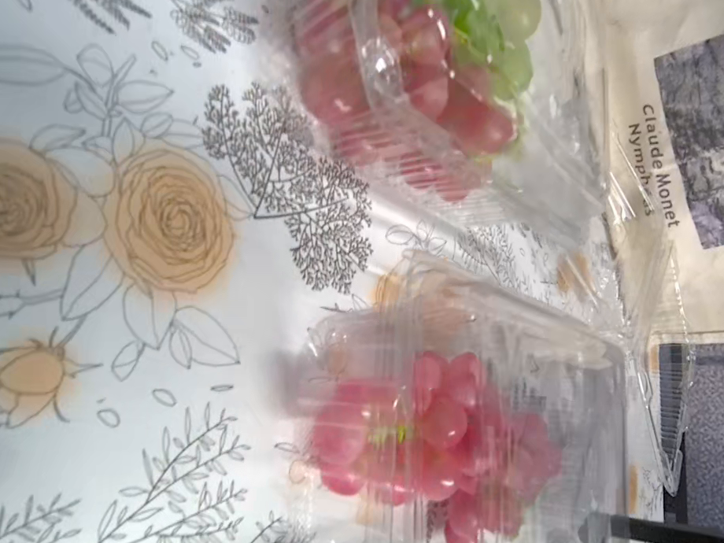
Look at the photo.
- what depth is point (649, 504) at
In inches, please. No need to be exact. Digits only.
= 21
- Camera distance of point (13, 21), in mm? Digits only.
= 134
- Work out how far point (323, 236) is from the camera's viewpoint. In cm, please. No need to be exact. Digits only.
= 21
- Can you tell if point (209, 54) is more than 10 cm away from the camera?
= yes
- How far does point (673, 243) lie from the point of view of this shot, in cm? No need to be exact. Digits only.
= 47
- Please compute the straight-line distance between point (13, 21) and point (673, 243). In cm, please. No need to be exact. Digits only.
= 50
